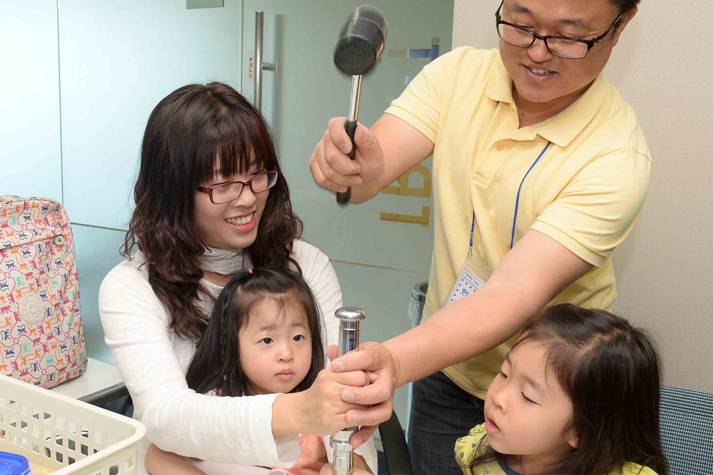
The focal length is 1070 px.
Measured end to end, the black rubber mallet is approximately 24 cm.
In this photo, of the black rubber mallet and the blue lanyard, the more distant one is the blue lanyard.
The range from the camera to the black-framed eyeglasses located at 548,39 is 139 cm.
